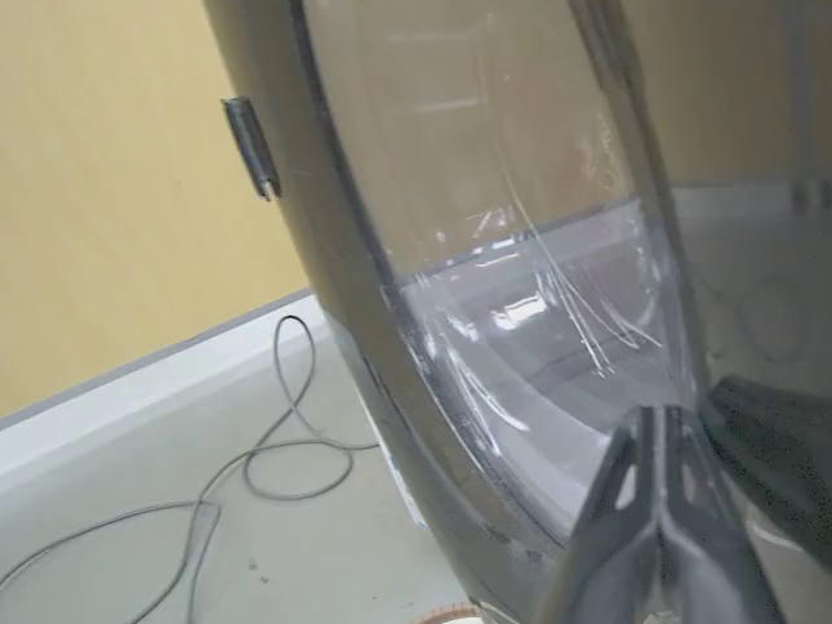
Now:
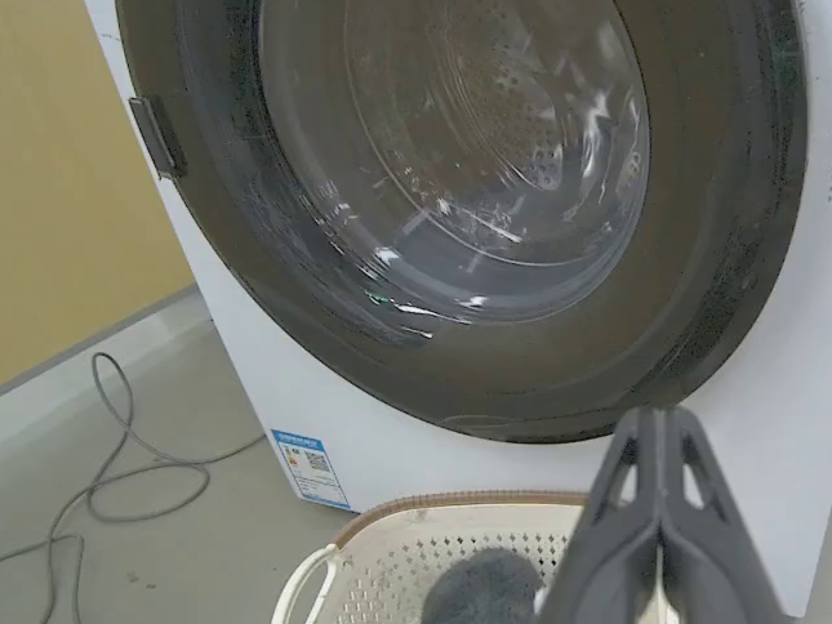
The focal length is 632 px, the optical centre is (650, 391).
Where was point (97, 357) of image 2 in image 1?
[284, 320]
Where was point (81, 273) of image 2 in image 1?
[288, 232]
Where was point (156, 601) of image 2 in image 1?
[263, 599]
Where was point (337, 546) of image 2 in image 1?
out of view
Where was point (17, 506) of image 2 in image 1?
[189, 453]
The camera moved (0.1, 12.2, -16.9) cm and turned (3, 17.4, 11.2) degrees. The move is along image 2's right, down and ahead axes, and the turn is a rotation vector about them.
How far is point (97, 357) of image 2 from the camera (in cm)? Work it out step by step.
In image 1: (284, 320)
Lens distortion: too large to triangulate
Depth by eye ≈ 101.2 cm
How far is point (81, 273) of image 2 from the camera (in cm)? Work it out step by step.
In image 1: (288, 232)
Lens distortion: too large to triangulate
Depth by eye ≈ 96.0 cm
